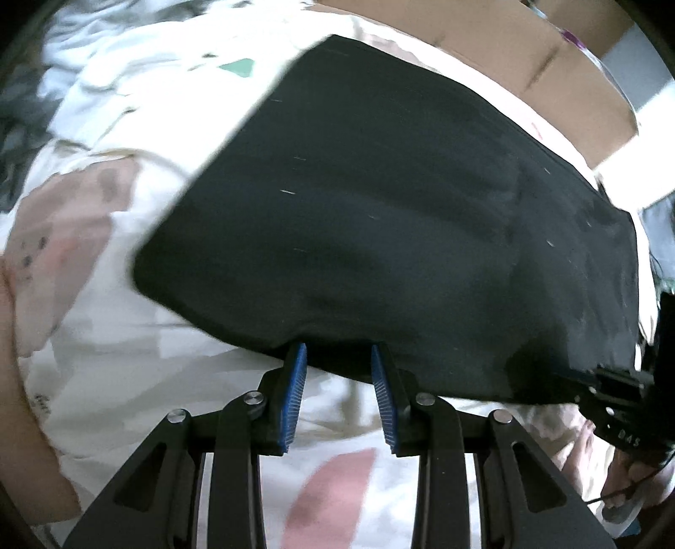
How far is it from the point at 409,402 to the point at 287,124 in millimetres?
191

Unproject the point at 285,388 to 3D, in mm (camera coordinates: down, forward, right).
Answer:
(36, 84, -18)

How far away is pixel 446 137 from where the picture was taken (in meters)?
0.193

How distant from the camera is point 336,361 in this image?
135 millimetres

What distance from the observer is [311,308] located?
0.137 m

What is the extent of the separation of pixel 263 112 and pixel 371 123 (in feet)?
0.287

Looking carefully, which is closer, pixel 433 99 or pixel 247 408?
pixel 247 408

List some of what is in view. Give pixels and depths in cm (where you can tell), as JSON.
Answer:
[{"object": "black garment", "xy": [401, 211], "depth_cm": 16.0}, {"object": "white printed bed sheet", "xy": [106, 338]}]

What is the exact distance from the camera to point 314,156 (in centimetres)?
15.9

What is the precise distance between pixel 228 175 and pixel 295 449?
0.565 ft

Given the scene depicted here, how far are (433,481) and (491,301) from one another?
145 millimetres

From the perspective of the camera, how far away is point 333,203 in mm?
151

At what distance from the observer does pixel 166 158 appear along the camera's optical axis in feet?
0.492

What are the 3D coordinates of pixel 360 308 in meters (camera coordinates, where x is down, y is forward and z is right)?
(0.013, 0.141, 0.012)

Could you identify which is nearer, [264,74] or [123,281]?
[123,281]

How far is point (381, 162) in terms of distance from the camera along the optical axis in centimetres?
16.8

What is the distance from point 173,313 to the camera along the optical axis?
125 mm

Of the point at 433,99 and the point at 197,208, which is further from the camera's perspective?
the point at 433,99
